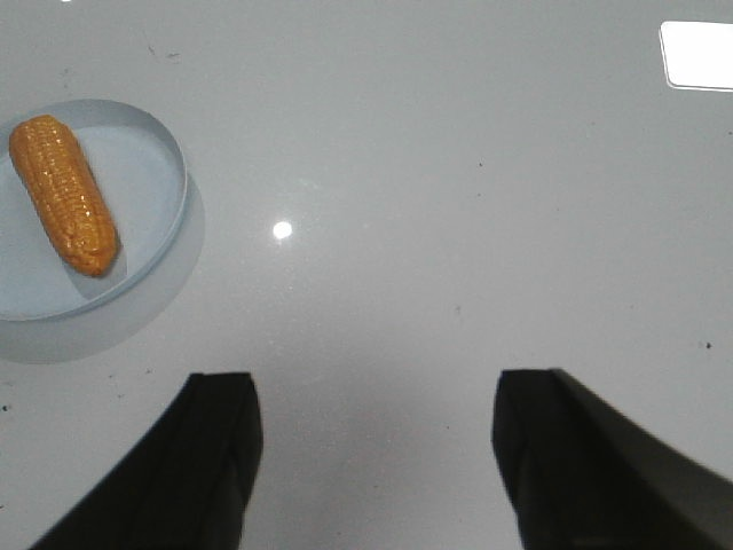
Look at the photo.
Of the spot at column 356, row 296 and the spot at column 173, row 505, the spot at column 356, row 296 is lower.
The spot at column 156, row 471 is 25cm above the work surface.
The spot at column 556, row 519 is 25cm above the work surface.
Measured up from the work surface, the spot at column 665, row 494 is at 26cm.
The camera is 34cm above the work surface.
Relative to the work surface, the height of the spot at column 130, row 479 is 26cm.
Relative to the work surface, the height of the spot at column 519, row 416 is 24cm.
